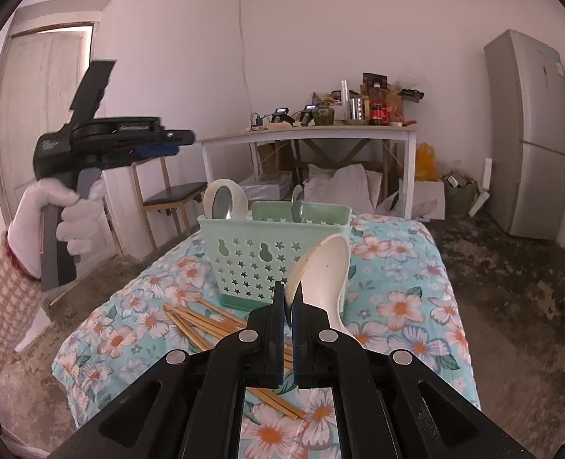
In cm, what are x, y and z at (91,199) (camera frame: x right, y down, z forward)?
(-17.3, -2.8, 16.2)

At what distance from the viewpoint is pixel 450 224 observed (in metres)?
1.51

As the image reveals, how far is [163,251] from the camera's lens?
156.9 cm

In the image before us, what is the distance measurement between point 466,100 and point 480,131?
0.982ft

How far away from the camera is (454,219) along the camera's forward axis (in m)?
1.57

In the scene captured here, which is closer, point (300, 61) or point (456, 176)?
point (456, 176)

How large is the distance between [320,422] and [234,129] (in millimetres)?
2508

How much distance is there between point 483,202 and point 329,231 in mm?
2097

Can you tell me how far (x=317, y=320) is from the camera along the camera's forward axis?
88 millimetres

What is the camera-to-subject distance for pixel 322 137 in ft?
3.15

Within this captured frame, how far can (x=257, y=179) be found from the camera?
4.994 ft

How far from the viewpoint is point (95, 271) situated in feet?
4.48

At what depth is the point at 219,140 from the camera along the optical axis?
117.6 cm

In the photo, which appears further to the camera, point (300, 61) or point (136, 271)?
point (300, 61)

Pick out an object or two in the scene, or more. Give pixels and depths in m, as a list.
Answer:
- floral tablecloth [400, 309]: 0.269 m
- white ceramic spoon [323, 270]: 0.124 m
- mint-green perforated caddy [255, 256]: 0.275 m

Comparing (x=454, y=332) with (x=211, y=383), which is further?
(x=454, y=332)

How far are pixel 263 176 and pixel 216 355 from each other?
156.9cm

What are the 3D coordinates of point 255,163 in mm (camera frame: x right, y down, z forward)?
(-211, -516, 1782)
